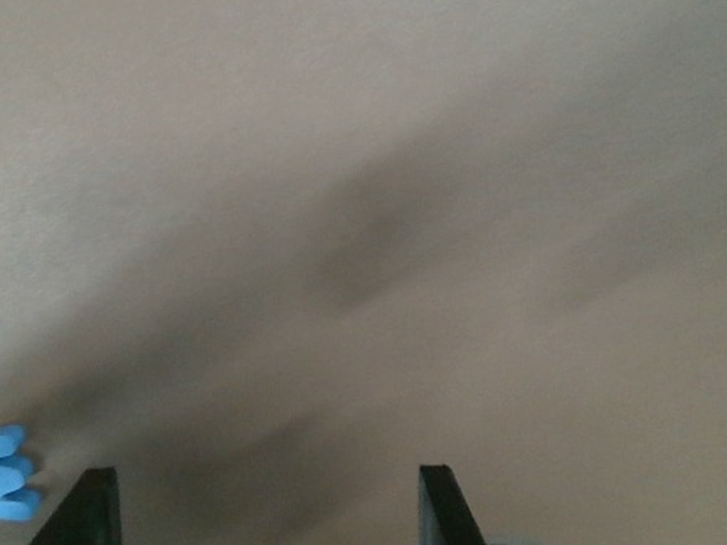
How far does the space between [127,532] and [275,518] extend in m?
0.062

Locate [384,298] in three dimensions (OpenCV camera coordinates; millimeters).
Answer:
(7, 9, 233)

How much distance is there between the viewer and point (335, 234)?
0.739ft

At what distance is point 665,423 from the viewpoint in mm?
253

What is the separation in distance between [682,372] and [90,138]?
226 millimetres

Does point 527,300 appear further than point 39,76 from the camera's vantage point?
Yes

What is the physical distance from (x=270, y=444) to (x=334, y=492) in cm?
3.2

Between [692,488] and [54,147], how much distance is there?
0.268 metres

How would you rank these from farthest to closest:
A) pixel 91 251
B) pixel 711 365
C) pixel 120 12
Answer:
pixel 711 365
pixel 91 251
pixel 120 12

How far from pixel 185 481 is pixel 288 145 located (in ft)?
0.456

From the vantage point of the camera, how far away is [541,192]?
0.223 meters

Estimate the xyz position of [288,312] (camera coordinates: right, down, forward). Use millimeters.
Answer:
(-27, 14, 233)

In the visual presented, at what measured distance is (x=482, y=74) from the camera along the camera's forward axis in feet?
0.690

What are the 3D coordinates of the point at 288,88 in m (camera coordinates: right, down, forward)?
(-0.025, -0.060, 0.209)

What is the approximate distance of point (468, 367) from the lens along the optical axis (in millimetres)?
243

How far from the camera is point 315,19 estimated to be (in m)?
0.203

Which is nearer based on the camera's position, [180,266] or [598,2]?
[598,2]

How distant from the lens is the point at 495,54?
20.8 centimetres

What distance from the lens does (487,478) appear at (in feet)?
0.847

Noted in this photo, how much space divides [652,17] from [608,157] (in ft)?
0.146

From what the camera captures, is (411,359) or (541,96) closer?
(541,96)

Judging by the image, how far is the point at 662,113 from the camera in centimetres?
21.6

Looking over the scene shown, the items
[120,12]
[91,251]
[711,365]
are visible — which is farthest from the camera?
[711,365]
